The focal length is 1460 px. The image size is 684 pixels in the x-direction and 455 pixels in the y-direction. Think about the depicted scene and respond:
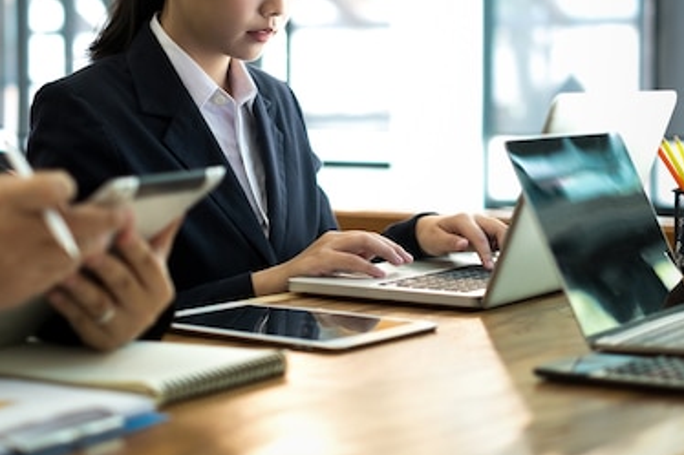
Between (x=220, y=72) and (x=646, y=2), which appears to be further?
(x=646, y=2)

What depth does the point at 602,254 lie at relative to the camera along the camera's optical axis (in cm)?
174

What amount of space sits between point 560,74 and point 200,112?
7419 millimetres

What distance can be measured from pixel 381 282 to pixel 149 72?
62 centimetres

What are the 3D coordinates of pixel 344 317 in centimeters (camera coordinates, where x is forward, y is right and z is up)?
(183, 0, -11)

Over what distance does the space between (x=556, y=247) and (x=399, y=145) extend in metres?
8.06

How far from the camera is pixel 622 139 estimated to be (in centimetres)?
207

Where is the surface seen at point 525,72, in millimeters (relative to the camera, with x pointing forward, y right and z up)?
(9744, 1226, 1036)

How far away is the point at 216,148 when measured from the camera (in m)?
2.43

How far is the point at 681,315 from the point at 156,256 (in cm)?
78

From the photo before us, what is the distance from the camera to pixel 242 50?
8.33ft

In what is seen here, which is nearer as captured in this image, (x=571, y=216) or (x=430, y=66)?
(x=571, y=216)

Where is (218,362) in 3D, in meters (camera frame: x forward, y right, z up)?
(1.39, -0.12, -0.13)

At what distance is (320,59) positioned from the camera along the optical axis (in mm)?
10463

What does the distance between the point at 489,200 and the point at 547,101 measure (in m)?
0.78

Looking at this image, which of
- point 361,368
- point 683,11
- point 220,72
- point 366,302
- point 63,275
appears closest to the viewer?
point 63,275

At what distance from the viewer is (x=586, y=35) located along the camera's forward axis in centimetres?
949

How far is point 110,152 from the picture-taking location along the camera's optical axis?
7.62 feet

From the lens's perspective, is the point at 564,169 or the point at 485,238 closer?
the point at 564,169

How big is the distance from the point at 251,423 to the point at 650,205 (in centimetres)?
85

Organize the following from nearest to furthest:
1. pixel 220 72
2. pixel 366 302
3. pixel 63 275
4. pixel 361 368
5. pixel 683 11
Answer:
pixel 63 275
pixel 361 368
pixel 366 302
pixel 220 72
pixel 683 11

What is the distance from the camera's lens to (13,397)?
1.22m

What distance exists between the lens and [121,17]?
8.77 ft
